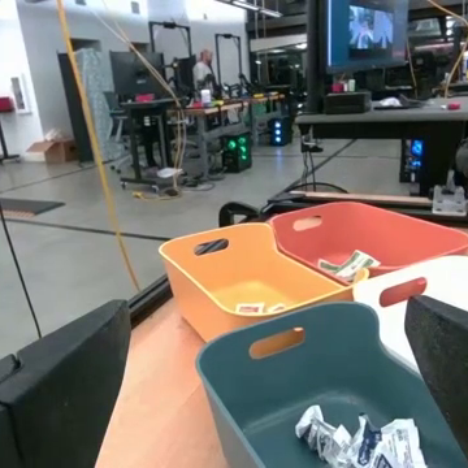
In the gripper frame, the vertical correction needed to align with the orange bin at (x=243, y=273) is 7 in down.
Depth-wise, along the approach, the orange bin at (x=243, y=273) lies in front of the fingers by 15 in.
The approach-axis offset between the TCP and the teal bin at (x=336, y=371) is 7 in.
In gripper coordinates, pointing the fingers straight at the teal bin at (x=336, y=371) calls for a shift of 3 in right and 6 in down.
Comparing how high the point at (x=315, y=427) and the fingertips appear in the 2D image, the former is lower.
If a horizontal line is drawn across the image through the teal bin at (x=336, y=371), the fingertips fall above it.
